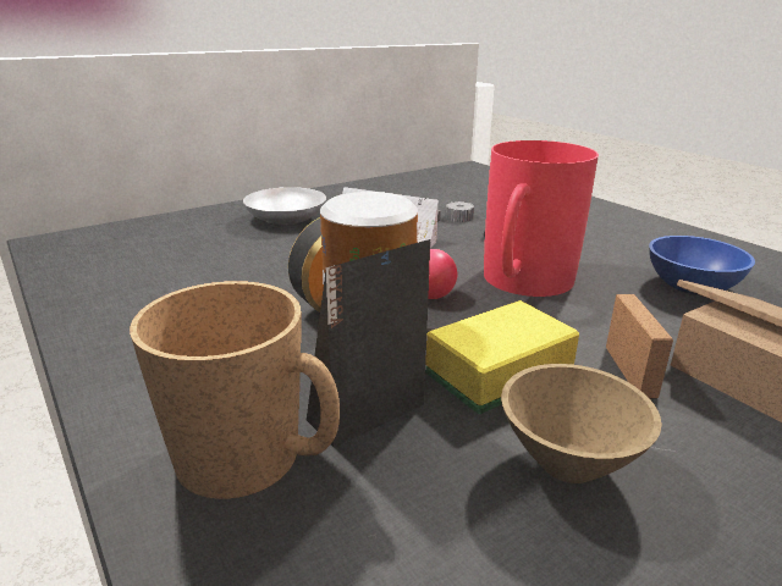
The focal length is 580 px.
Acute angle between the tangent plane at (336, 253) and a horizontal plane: 90 deg
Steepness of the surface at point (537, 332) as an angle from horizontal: 0 deg
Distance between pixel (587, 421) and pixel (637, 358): 7.8 centimetres
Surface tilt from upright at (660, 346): 1 deg
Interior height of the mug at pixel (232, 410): 8.7 centimetres
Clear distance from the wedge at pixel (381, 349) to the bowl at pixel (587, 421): 5.7 centimetres
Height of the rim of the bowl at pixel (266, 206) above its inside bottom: 2.4 centimetres
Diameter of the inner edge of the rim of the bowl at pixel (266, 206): 9.8 centimetres
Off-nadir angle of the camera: 64 deg
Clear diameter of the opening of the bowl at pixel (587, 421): 7.8 centimetres
